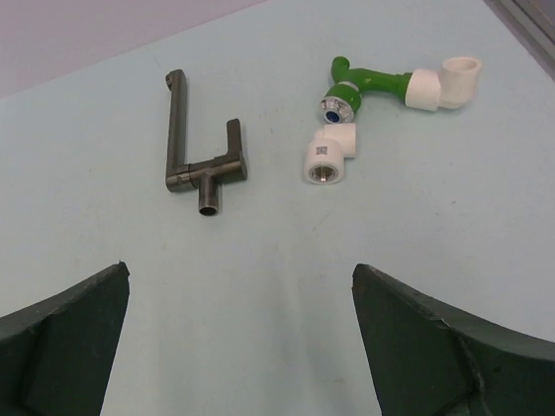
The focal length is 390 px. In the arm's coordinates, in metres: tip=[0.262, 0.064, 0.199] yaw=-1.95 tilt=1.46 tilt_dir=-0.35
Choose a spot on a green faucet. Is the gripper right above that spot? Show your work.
Green faucet: pixel (340, 104)
Going straight down, the gripper lands at: (314, 374)
Error right in the picture ~ 0.059 m
Error up in the picture ~ 0.249 m
Picture right, in the arm's axes = (cos(yaw), sin(yaw)) = (cos(-1.95), sin(-1.95)) = (-0.370, -0.929)
Picture up, in the arm's axes = (-sin(yaw), cos(yaw)) = (0.929, -0.370)
Move = error right * picture right + error up * picture up = 0.059 * (-0.370, -0.929) + 0.249 * (0.929, -0.370) = (0.209, -0.147) m
Target = tip + move = (0.262, 0.064) + (0.209, -0.147) = (0.471, -0.083) m
Length of the move = sqrt(0.209**2 + (-0.147)**2) = 0.256 m
Lined up (within 0.02 m)? 0.256 >= 0.02, so no
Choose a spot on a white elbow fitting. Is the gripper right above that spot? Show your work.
White elbow fitting: pixel (333, 144)
Going straight down, the gripper lands at: (314, 374)
Error right in the picture ~ 0.045 m
Error up in the picture ~ 0.197 m
Picture right, in the arm's axes = (cos(yaw), sin(yaw)) = (cos(-1.95), sin(-1.95)) = (-0.370, -0.929)
Picture up, in the arm's axes = (-sin(yaw), cos(yaw)) = (0.929, -0.370)
Move = error right * picture right + error up * picture up = 0.045 * (-0.370, -0.929) + 0.197 * (0.929, -0.370) = (0.166, -0.115) m
Target = tip + move = (0.262, 0.064) + (0.166, -0.115) = (0.428, -0.051) m
Length of the move = sqrt(0.166**2 + (-0.115)**2) = 0.202 m
Lined up (within 0.02 m)? 0.202 >= 0.02, so no
